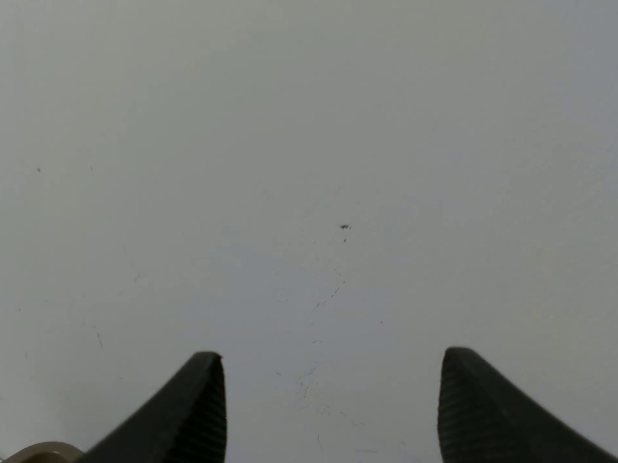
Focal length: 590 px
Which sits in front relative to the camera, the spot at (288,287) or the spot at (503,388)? spot at (503,388)
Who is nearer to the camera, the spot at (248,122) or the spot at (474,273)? spot at (474,273)
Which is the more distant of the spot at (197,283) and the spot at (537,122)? spot at (197,283)
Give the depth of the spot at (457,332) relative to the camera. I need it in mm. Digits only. 311
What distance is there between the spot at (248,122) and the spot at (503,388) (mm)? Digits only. 273
